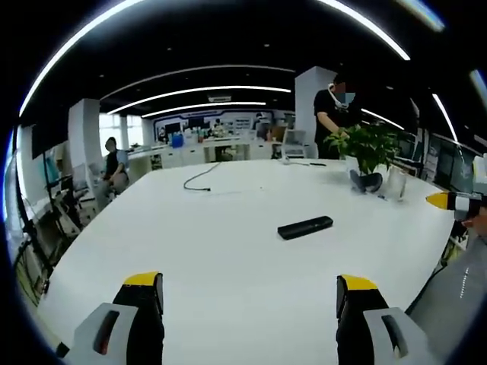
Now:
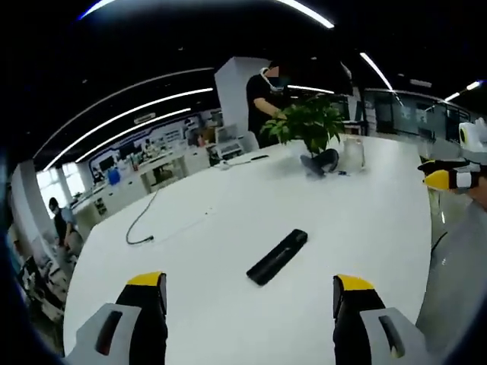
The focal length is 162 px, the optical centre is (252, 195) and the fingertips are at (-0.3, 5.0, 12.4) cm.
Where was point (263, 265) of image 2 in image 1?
[293, 228]
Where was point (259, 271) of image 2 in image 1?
[289, 231]
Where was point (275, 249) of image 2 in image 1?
[306, 221]
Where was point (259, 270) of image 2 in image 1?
[289, 230]
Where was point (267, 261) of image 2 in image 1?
[297, 227]
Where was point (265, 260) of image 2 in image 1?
[296, 225]
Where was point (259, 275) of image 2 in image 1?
[287, 233]
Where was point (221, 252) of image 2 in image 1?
[263, 213]
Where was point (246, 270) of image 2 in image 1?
[278, 226]
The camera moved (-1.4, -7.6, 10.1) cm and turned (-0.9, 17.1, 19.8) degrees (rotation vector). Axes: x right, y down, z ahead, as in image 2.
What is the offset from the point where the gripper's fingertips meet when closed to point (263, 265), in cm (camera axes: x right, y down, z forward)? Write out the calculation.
In image 1: (293, 228)
Lens distortion: too large to triangulate
Depth by eye ≈ 27.5 cm
Right of the camera ≈ 2.1 cm
Down from the camera ≈ 12.8 cm
From the fingertips = (right, down, depth) - fingertips = (2.1, 12.8, 27.5) - (-0.3, 5.0, 12.4) = (2.4, 7.8, 15.1) cm
Between the fingers? no
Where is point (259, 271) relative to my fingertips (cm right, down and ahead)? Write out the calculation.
In image 1: (289, 231)
Lens distortion: too large to triangulate
Depth by eye ≈ 26.5 cm
Right of the camera ≈ 1.4 cm
Down from the camera ≈ 13.4 cm
From the fingertips = (right, down, depth) - fingertips = (1.4, 13.4, 26.5) - (-0.3, 5.0, 12.4) = (1.7, 8.4, 14.1) cm
Between the fingers? no
